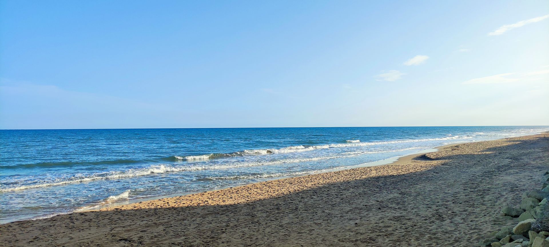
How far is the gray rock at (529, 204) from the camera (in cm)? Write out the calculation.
Edge pixels: (520, 204), (538, 204)
Physical span ≈ 36.8 cm
Apparent span = 538 - 520 = 18 px
Focal length ≈ 280 px
Depth = focal length * physical span / apparent span = 280 * 36.8 / 18 = 572.4 cm
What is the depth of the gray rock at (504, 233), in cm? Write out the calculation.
Edge pixels: (495, 237), (512, 227)
Physical span ≈ 32.8 cm
Apparent span = sqrt((512 - 495)^2 + (237 - 227)^2) = 20 px
Depth = focal length * physical span / apparent span = 280 * 32.8 / 20 = 459.2 cm
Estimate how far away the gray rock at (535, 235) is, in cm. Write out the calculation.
Edge pixels: (528, 234), (547, 234)
Physical span ≈ 27.0 cm
Apparent span = 547 - 528 = 19 px
Depth = focal length * physical span / apparent span = 280 * 27.0 / 19 = 397.9 cm
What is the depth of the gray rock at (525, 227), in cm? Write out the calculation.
Edge pixels: (512, 232), (535, 220)
Physical span ≈ 40.5 cm
Apparent span = sqrt((535 - 512)^2 + (232 - 220)^2) = 26 px
Depth = focal length * physical span / apparent span = 280 * 40.5 / 26 = 436.2 cm
